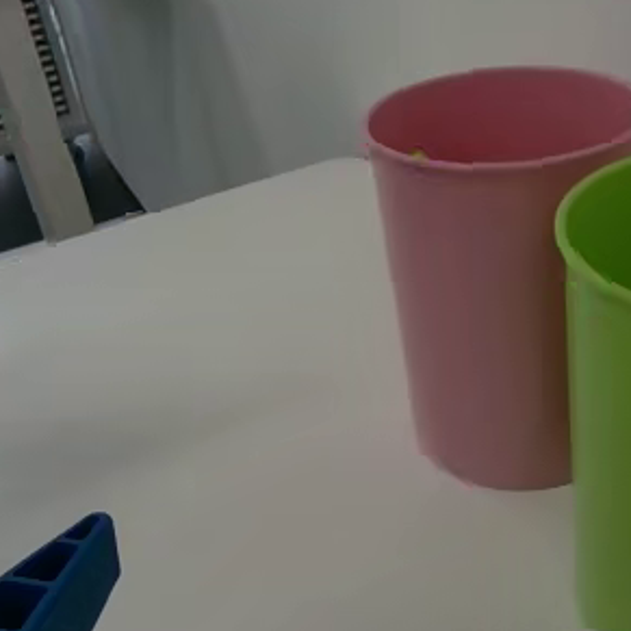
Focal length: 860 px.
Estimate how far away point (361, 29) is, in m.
0.954
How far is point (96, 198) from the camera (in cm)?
298.3
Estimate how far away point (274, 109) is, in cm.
130.5
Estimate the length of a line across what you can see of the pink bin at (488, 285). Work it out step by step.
Actual size ≈ 25.9 cm
Opposite edges: (431, 460), (520, 69)
Size in the image = √((520 − 431)² + (460 − 69)²) = 401 px
